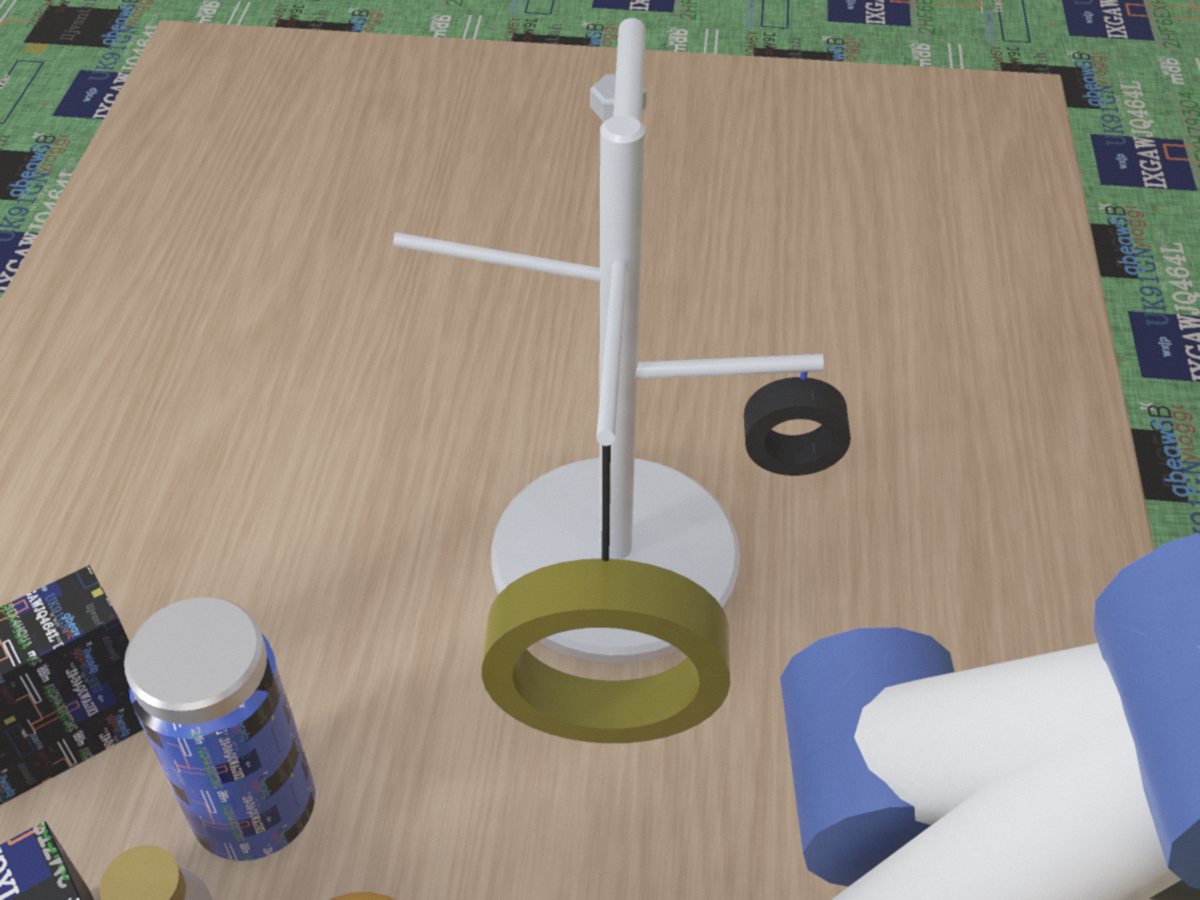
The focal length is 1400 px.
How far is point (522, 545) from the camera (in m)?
0.767
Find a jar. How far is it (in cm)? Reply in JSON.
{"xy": [221, 726], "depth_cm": 57.1}
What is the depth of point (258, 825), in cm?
63.3
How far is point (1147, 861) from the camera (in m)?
0.324
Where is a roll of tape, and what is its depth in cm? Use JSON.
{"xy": [615, 606], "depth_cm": 53.1}
